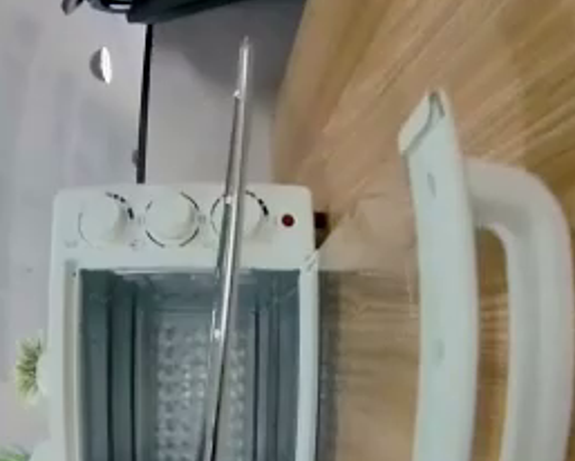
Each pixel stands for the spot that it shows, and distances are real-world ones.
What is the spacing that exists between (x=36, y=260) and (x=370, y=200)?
497.6 centimetres

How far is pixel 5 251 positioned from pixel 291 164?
172.34 inches

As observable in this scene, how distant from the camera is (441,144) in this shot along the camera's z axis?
0.370 feet

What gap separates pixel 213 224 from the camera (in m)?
0.30

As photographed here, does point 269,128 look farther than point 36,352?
Yes

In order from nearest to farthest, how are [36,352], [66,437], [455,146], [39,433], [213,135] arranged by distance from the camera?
[455,146] → [66,437] → [36,352] → [213,135] → [39,433]

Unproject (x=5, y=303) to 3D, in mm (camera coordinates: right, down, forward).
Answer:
(-3332, 640, 3137)

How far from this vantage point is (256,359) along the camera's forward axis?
1.595 feet

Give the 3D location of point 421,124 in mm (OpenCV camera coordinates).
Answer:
(46, -38, 125)

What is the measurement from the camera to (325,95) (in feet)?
1.26

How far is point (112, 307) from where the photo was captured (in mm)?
341

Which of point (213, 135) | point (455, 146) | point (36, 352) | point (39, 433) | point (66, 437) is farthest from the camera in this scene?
point (39, 433)

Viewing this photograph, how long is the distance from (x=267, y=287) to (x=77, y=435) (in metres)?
0.25

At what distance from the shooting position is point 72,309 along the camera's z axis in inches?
10.16

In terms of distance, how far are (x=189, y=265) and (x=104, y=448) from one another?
0.720 ft

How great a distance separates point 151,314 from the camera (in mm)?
478

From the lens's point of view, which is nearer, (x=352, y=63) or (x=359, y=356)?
(x=359, y=356)

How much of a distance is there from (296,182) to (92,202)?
0.28 metres

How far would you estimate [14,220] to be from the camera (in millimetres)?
3560

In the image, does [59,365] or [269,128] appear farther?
[269,128]

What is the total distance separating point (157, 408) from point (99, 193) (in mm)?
341

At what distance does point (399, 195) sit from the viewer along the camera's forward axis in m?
0.23

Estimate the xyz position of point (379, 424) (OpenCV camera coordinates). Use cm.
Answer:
(6.9, 12.6, 21.0)
